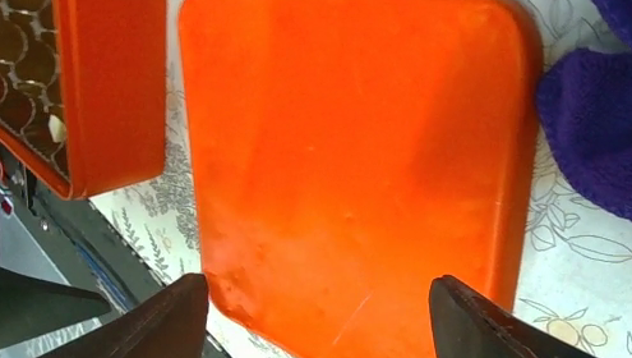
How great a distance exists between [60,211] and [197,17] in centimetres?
30.2

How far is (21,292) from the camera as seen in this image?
0.909ft

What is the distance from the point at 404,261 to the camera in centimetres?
22.6

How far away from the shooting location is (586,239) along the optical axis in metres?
0.179

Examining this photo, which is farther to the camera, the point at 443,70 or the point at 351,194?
the point at 351,194

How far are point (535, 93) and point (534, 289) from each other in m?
0.071

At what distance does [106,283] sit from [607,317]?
0.395 meters

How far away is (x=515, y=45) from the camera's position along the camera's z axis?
0.557ft

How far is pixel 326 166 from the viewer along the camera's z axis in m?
0.245

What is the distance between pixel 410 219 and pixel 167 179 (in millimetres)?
189

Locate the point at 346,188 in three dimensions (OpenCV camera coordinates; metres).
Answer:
(0.013, 0.004, 0.240)

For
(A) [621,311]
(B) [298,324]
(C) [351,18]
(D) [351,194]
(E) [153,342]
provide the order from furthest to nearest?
(B) [298,324]
(D) [351,194]
(C) [351,18]
(A) [621,311]
(E) [153,342]

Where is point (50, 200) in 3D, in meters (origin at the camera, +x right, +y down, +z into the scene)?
(-0.242, 0.020, 0.505)

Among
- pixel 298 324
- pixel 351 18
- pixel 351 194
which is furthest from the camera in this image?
pixel 298 324

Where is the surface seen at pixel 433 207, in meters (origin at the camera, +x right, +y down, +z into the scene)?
(0.045, 0.011, 0.209)

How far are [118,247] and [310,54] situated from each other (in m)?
0.272

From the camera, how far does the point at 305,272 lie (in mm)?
273

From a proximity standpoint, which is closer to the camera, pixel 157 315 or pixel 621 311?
pixel 157 315

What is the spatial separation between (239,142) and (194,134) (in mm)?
36

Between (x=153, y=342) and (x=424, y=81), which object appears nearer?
(x=153, y=342)

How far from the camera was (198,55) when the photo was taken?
0.923 ft

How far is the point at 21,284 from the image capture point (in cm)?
27.6

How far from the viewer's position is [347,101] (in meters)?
0.226
